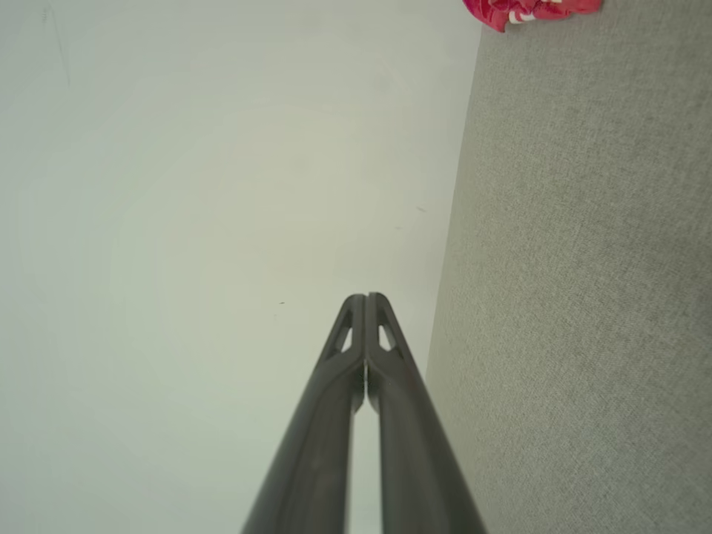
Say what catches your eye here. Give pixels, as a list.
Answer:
- garment (532, 10)

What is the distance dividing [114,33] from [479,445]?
64.9cm

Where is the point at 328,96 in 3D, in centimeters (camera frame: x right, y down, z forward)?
(-3.6, -23.9, 52.9)

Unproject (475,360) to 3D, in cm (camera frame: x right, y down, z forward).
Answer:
(11.3, 8.8, 32.8)

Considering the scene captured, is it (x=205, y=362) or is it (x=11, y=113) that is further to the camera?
(x=205, y=362)

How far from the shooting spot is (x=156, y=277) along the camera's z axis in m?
0.59

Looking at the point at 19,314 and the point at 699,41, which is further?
the point at 19,314

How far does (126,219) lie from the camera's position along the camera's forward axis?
0.56 meters

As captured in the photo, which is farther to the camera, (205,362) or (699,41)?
(205,362)

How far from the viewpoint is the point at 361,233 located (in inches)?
23.99

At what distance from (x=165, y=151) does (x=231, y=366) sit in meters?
0.36

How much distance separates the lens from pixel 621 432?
0.15 metres

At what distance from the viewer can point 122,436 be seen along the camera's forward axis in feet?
2.25

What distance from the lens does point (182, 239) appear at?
575mm

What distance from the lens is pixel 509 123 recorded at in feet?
0.91

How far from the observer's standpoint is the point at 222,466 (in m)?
0.71

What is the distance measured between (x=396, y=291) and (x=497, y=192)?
1.226 feet

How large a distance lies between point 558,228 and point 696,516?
0.15m
